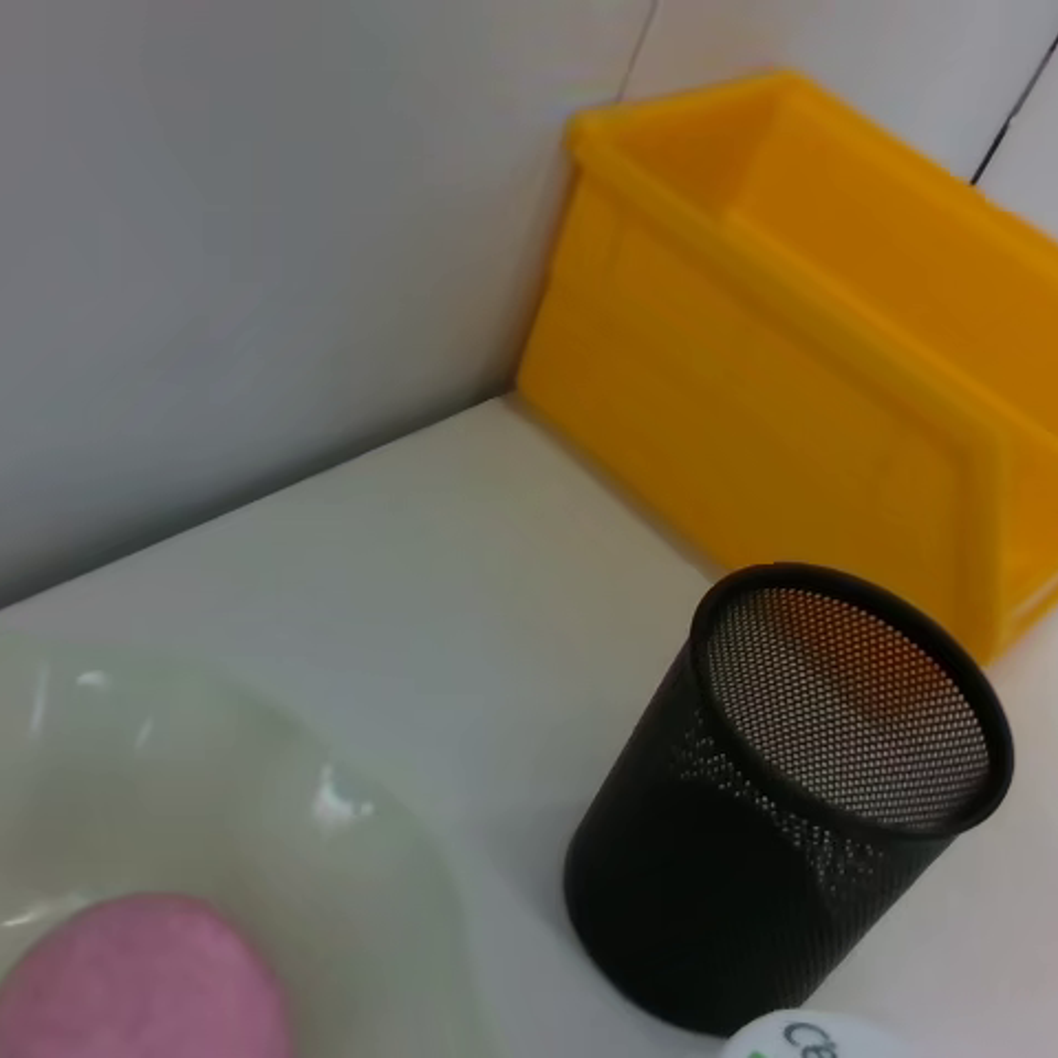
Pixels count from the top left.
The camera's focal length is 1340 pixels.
the pen holder breadth - 77mm
physical length of the pen holder - 129mm
the yellow can compared to the pen holder, nearer - the pen holder
